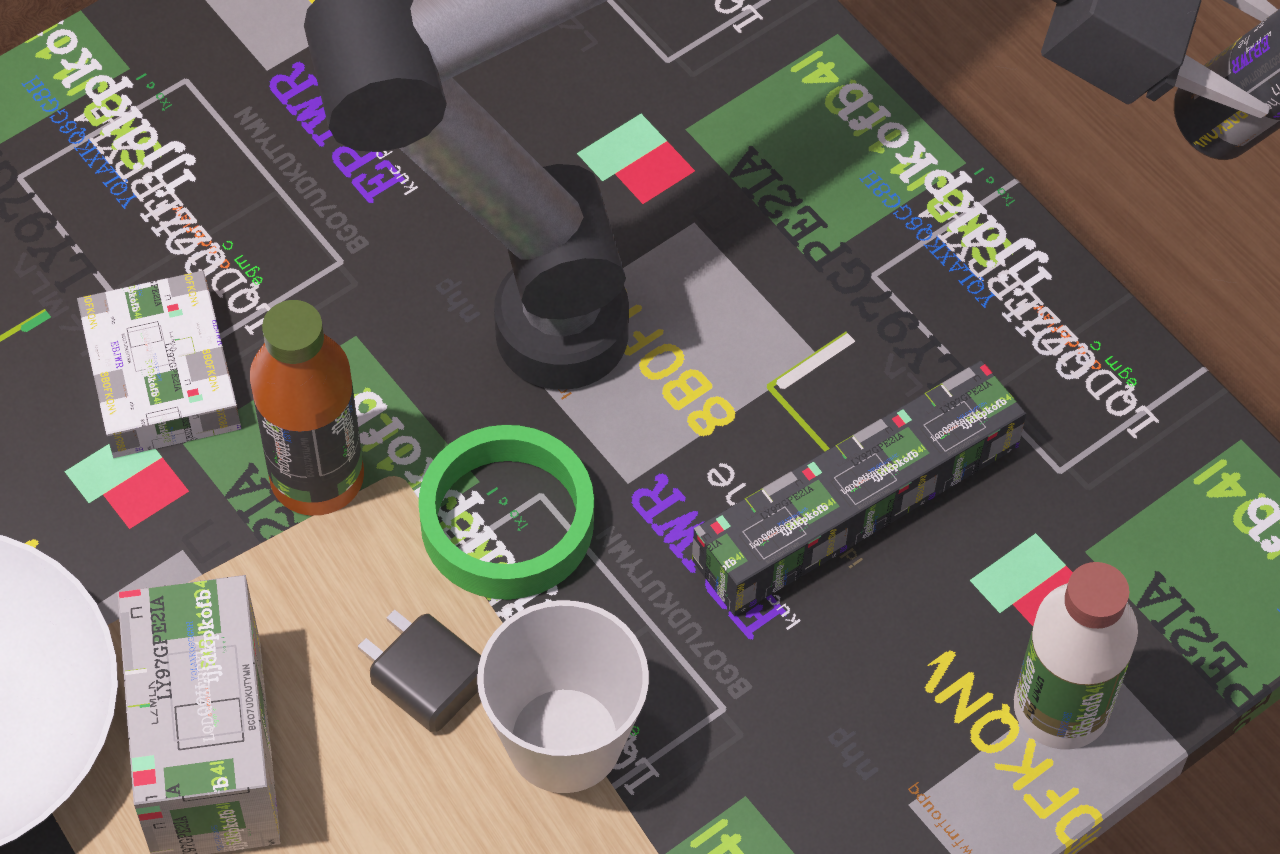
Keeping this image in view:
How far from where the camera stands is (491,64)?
1.800m

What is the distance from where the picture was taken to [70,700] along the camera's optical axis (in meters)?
1.573

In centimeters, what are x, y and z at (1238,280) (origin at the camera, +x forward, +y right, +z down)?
(277.5, 54.8, -13.4)

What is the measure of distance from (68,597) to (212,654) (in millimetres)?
106

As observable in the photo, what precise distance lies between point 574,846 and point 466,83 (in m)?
0.487

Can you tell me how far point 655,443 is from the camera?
1.672m

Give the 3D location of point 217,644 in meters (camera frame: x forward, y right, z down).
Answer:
(1.522, -0.212, 0.109)

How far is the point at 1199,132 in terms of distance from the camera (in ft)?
5.524

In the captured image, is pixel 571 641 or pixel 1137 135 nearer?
pixel 571 641

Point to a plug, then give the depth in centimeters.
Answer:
(424, 670), 157.4 centimeters

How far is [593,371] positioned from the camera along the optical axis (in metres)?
1.676

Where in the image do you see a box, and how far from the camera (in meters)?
(158,364), 1.661 meters

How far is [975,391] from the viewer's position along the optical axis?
64.81 inches

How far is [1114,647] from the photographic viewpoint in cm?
149.7

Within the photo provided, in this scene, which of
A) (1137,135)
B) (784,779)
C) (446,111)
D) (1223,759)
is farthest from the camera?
(1137,135)

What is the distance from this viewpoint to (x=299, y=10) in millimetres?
1818

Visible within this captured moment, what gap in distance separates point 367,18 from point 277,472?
29.3 centimetres

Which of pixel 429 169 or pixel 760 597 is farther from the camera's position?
pixel 760 597

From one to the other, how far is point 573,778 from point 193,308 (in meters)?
0.353
